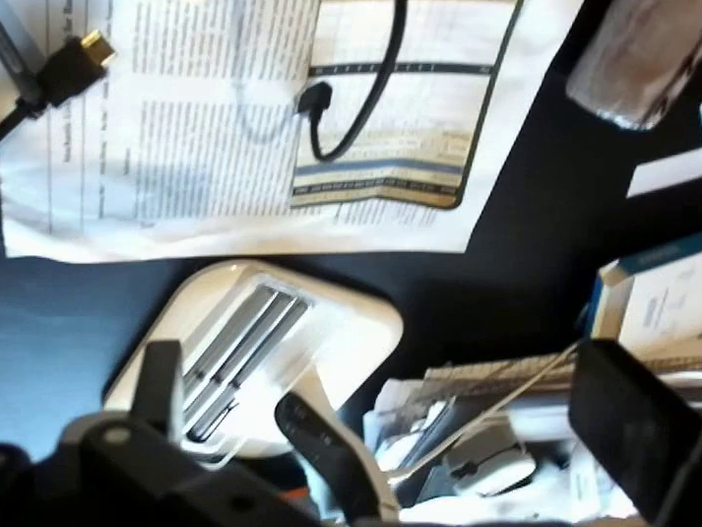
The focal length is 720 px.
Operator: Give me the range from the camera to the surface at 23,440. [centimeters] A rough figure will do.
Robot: Roughly 47 centimeters from the viewpoint.
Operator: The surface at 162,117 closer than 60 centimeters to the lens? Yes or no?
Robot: Yes
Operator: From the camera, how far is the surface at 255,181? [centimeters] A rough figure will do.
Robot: 39 centimeters.
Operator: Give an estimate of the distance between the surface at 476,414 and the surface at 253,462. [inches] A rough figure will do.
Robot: Roughly 7 inches.
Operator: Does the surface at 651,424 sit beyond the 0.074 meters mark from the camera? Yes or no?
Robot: Yes
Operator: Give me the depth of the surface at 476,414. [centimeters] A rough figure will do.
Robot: It's about 56 centimeters away.
